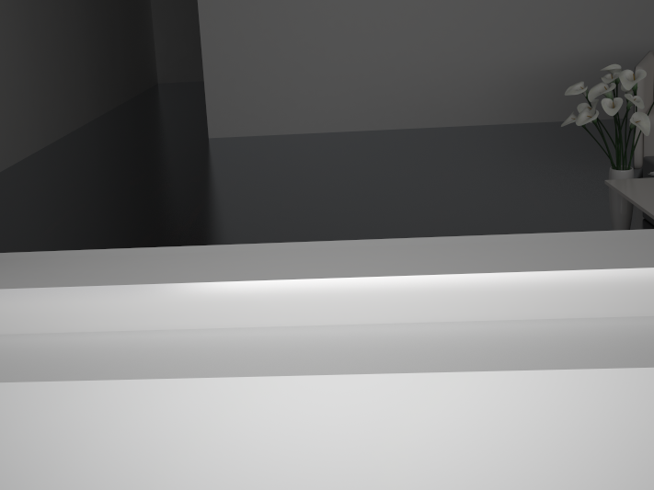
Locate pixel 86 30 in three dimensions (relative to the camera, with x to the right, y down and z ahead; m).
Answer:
(-2.39, -2.12, 7.78)

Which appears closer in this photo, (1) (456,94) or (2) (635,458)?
(2) (635,458)

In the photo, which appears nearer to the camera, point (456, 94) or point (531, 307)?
point (531, 307)

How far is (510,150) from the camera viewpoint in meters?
5.70

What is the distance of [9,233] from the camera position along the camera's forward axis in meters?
4.42

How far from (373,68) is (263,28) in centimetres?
96

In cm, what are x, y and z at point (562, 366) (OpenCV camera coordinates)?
(25, 12, 89)

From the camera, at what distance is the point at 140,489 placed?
4.82 feet

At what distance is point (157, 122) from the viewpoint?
7604 millimetres

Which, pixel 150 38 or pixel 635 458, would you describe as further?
pixel 150 38

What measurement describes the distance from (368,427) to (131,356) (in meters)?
0.57

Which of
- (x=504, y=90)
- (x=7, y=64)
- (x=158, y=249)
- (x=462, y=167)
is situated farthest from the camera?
(x=504, y=90)

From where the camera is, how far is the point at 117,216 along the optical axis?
464cm

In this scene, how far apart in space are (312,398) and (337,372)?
1.70ft

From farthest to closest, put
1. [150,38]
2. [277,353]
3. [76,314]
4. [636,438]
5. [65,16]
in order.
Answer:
1. [150,38]
2. [65,16]
3. [636,438]
4. [76,314]
5. [277,353]

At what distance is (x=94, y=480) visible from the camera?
1465 millimetres

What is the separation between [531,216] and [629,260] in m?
3.32

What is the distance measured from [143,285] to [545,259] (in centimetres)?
49

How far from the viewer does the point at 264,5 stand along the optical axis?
6.35 meters

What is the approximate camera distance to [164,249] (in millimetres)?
1311

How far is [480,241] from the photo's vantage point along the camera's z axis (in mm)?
1272

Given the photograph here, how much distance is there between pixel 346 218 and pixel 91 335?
11.1 ft

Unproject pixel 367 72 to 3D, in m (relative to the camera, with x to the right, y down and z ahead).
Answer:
(0.33, -1.40, 6.50)
